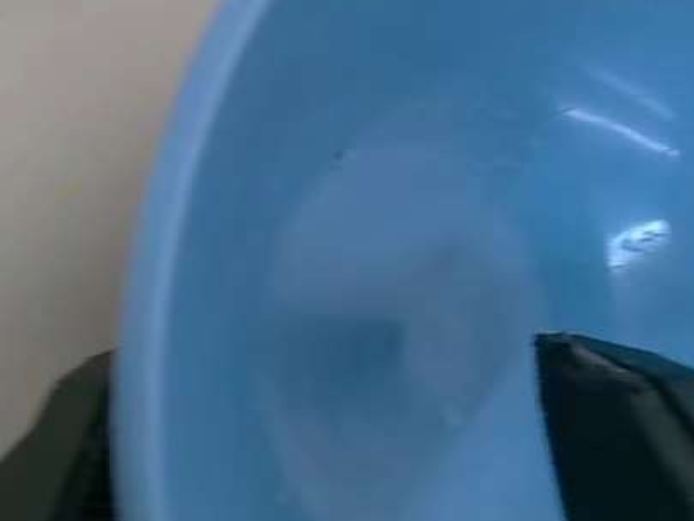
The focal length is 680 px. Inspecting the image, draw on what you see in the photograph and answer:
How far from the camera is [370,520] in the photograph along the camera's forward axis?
110 millimetres

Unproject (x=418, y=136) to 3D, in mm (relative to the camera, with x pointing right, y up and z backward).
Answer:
(12, 21, -115)

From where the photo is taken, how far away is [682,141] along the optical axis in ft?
0.429

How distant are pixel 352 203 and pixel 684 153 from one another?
66 mm

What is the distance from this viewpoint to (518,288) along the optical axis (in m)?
0.128

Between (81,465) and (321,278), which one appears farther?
(321,278)

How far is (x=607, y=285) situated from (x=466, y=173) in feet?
0.120

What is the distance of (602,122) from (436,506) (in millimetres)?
76

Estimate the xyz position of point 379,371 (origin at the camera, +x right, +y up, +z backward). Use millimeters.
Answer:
(5, -19, -115)

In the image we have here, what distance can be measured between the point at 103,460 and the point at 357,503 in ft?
0.183

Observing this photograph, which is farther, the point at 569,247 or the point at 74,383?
the point at 569,247

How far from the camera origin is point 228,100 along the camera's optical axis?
60 millimetres

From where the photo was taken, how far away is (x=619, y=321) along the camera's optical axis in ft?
0.434

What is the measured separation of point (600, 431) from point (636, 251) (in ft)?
0.208

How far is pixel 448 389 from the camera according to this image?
0.398ft

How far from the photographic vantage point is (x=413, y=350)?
11.8 cm

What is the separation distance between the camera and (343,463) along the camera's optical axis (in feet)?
0.361

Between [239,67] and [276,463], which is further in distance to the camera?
[276,463]

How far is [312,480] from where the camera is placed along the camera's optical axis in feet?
0.348

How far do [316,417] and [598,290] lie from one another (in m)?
0.061

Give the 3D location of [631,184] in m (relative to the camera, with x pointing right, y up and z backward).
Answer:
(0.054, 0.014, -0.133)
